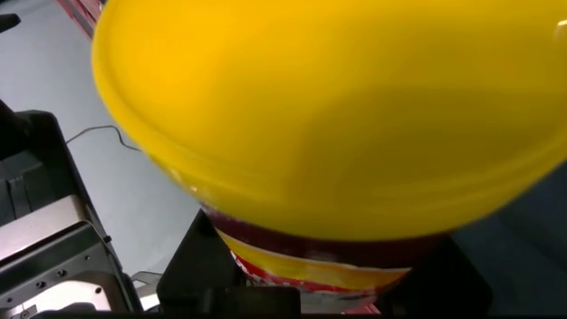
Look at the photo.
Is point <109, 215> less than 0.8 m out from the lens?
1: Yes
2: No

2

How far from the camera would you say point <126, 228> is?
1: 1.2 m
2: 1.8 m

1

Next, the distance between point <103, 145> and point <126, 228>.
1: 2.0 m
2: 0.9 m
3: 0.5 m

3

How far does point <103, 145> lie from the point of view of this shot?
1: 2.0 m
2: 1.0 m
3: 1.4 m
4: 2.9 m

3

Please report the distance between the lens and point <143, 230>.
1: 0.4 m
2: 0.2 m
3: 0.7 m
4: 1.2 m

4

What is the direct line distance between point <143, 230> and point <109, 215>?
1: 0.2 m
2: 0.4 m

1

Would you say point <29, 16> sits under 0.85 m away from the camera?
1: No
2: Yes

1

Depth to point <20, 35>, please.
1: 1.7 m
2: 0.5 m
3: 0.9 m

1

